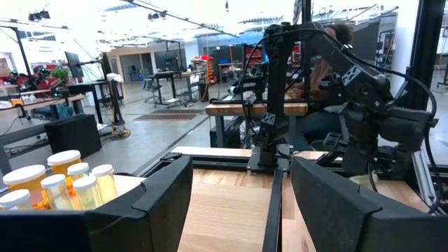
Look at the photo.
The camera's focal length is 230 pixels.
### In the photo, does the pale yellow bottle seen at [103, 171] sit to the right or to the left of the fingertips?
Left.

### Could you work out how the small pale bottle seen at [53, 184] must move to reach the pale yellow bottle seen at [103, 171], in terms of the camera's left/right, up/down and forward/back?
Right by 5.1 cm; up by 1.3 cm; forward by 2.5 cm.

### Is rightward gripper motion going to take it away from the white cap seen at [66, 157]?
Yes.

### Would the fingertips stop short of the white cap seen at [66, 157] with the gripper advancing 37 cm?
No.

